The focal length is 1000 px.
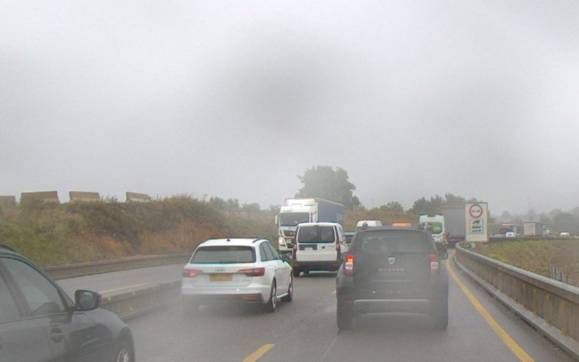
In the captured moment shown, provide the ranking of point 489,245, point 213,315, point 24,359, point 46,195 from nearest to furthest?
point 24,359 → point 213,315 → point 489,245 → point 46,195

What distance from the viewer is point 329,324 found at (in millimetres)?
15687

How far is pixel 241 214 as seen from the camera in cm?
1906

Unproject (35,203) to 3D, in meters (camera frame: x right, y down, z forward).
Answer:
(-15.26, 1.31, 62.98)

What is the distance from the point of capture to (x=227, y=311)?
62.3 feet

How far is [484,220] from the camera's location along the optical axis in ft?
171

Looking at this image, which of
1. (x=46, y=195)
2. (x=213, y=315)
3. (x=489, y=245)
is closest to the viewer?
(x=213, y=315)

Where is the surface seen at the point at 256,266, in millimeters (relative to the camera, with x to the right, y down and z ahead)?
(-619, 1535, 18966)

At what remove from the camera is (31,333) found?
6206 millimetres

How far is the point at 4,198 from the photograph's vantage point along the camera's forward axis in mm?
67354

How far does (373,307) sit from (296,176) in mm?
2234

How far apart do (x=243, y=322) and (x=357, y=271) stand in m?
4.17

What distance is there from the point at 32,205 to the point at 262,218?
4987 centimetres

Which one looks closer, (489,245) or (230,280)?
(230,280)

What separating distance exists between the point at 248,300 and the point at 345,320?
4009 mm

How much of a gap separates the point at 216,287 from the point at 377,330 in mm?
4509

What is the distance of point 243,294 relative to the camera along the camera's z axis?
18777 millimetres

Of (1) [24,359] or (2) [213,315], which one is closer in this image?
(1) [24,359]

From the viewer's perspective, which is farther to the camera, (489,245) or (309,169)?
(489,245)

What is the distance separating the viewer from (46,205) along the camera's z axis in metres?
68.5

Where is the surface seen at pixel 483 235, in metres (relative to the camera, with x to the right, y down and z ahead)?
(10.21, 2.72, 51.98)

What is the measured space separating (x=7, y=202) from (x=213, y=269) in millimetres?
49098

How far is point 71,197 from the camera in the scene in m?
74.9
